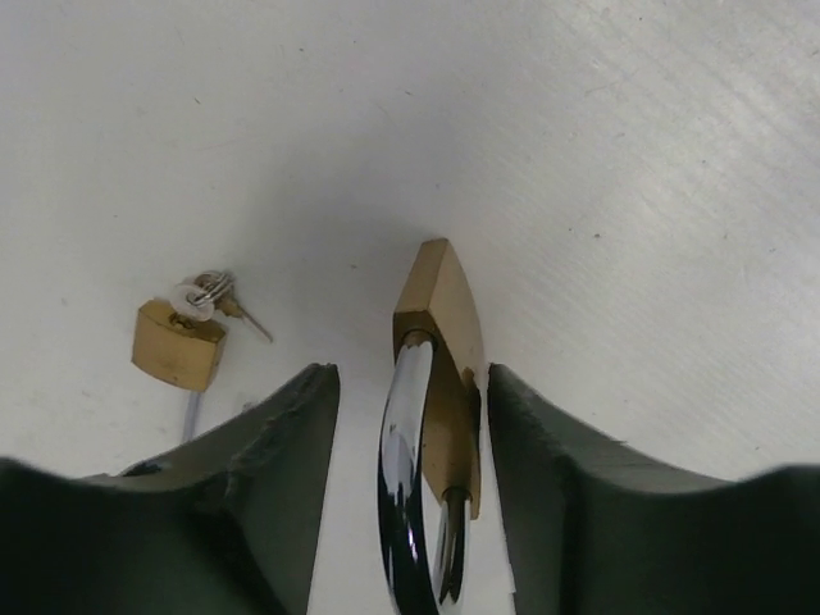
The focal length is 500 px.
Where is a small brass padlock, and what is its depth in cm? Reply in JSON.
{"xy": [177, 349], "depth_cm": 17.5}
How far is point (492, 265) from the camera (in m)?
0.158
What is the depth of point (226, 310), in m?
0.178
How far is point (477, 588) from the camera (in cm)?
23.0
